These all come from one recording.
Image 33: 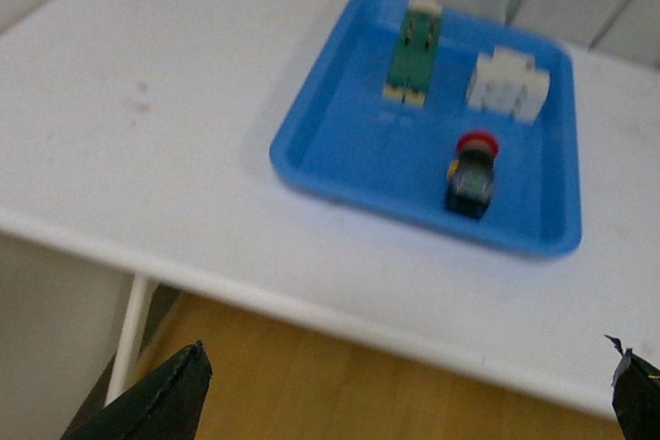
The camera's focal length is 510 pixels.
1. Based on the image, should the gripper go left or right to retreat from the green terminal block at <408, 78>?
left
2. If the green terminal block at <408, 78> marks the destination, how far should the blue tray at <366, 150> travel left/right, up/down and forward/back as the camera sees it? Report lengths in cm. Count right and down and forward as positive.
+4.1, -7.6, +2.8
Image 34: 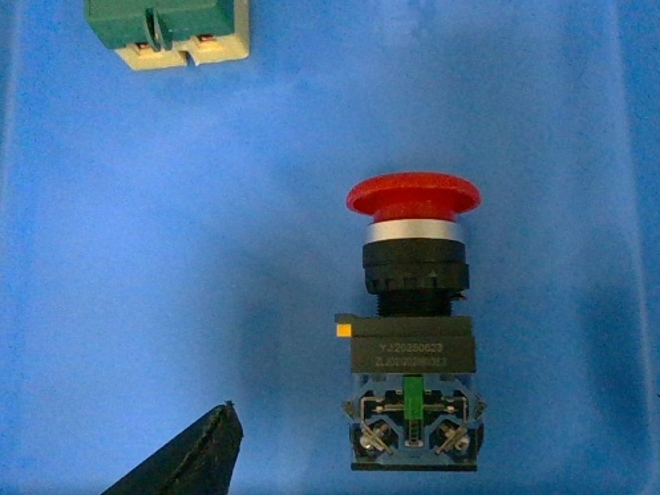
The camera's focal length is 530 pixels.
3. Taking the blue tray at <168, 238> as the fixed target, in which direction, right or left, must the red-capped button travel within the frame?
left
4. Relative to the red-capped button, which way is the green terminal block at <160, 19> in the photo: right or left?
left
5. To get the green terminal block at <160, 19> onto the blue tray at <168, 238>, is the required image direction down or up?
down
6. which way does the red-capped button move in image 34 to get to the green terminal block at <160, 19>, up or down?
up
